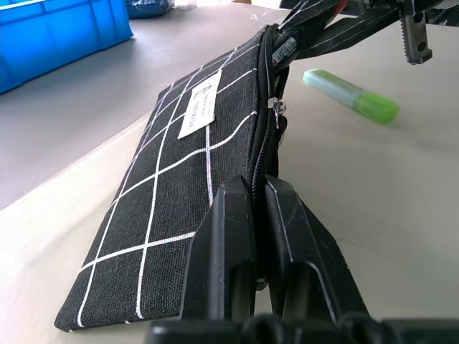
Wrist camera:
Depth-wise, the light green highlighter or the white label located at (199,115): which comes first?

white label

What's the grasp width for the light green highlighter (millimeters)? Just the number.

23

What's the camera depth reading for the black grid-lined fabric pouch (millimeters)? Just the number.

129

